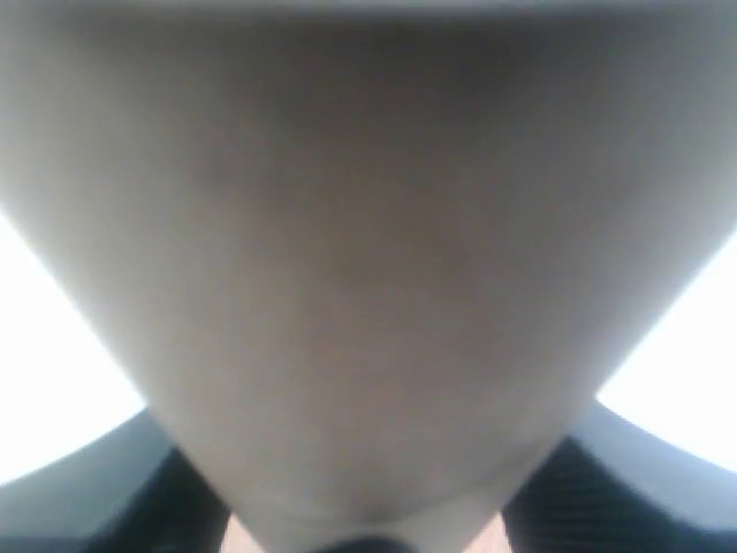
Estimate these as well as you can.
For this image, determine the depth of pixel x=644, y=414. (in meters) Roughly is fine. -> 0.27 m.
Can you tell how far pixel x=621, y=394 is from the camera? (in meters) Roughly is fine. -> 0.28 m.
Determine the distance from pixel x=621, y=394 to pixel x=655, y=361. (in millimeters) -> 27 mm.
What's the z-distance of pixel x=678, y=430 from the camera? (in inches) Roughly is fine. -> 11 in.
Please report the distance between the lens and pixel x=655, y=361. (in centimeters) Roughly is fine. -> 29 cm.
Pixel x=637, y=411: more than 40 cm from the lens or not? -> Nope.
